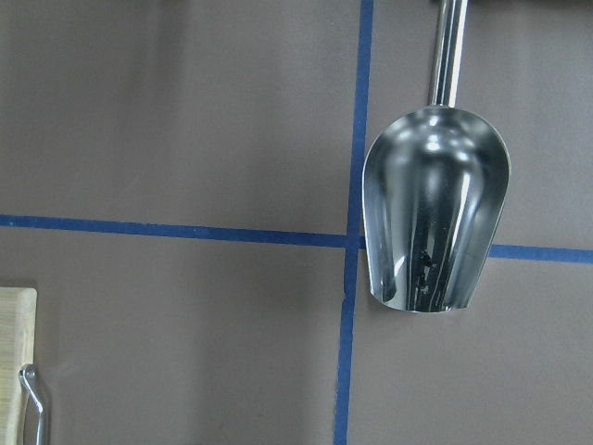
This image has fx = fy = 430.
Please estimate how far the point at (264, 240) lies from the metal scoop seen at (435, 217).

Around 13.1 centimeters.

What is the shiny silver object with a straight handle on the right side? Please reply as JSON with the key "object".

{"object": "metal scoop"}

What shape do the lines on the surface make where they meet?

A cross

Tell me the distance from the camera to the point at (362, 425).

Around 32.6 centimeters.

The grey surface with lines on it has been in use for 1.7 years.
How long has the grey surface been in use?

The grey surface has been in use for 1.7 years.

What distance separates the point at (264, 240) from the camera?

Around 34.2 centimeters.

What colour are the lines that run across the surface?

Blue

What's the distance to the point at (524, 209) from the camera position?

Around 32.2 centimeters.

